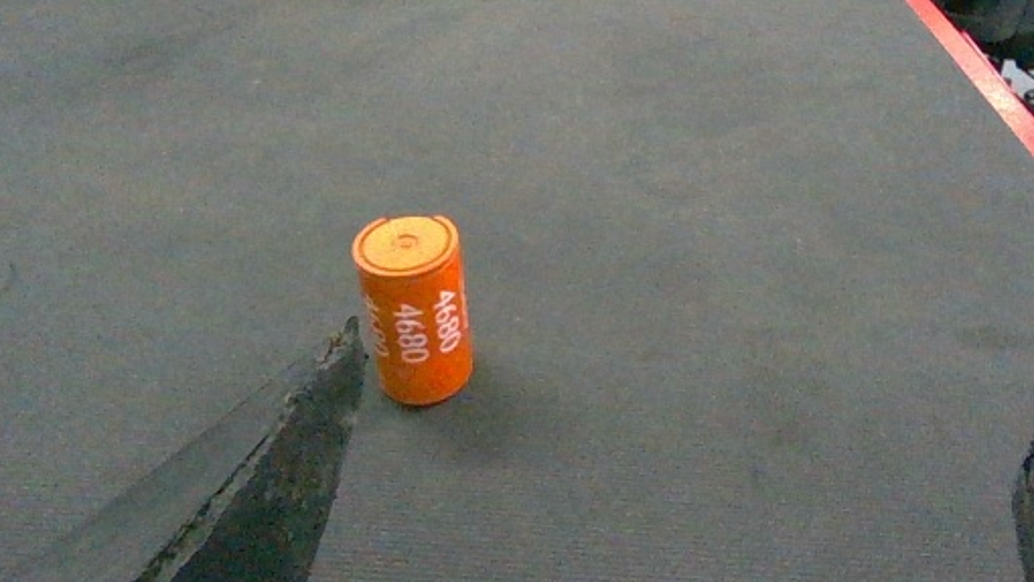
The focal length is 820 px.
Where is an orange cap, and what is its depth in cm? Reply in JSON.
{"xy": [416, 307], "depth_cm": 34.9}
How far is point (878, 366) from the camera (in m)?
0.412
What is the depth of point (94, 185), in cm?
54.6
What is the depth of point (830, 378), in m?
0.404
